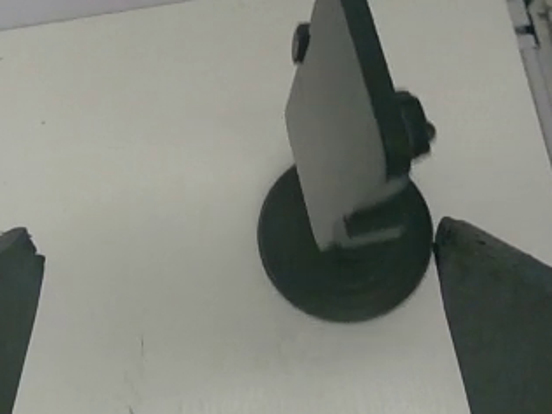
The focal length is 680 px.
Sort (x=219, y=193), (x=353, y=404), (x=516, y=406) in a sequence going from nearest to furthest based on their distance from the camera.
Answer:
(x=516, y=406) < (x=353, y=404) < (x=219, y=193)

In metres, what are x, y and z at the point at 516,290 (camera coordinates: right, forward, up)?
(0.038, 0.110, -0.013)

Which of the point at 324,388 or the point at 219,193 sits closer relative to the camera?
the point at 324,388

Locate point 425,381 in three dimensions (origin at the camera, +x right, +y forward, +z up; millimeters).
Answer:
(90, 428, -106)

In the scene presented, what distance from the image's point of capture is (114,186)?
0.47m

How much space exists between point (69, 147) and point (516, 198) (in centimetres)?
30.6

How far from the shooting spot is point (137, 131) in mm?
474

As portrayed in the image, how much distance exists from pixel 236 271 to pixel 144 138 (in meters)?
0.11

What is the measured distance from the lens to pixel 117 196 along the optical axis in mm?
465

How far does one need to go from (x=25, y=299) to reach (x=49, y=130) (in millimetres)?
365

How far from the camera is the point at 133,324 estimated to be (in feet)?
1.46

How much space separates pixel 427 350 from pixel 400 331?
0.02 m

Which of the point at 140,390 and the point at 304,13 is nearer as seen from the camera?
the point at 140,390

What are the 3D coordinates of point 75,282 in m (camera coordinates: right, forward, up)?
(-0.133, 0.452, -0.050)

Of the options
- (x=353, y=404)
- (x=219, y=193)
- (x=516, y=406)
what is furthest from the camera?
(x=219, y=193)

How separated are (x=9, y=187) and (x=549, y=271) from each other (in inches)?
16.76

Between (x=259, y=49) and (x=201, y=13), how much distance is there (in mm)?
53

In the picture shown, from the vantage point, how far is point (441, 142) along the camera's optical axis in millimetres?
463

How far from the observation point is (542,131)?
0.47 m

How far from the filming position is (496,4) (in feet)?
1.58

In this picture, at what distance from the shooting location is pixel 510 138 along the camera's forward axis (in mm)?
461

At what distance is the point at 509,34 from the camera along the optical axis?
1.568 ft

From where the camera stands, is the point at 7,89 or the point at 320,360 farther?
the point at 7,89
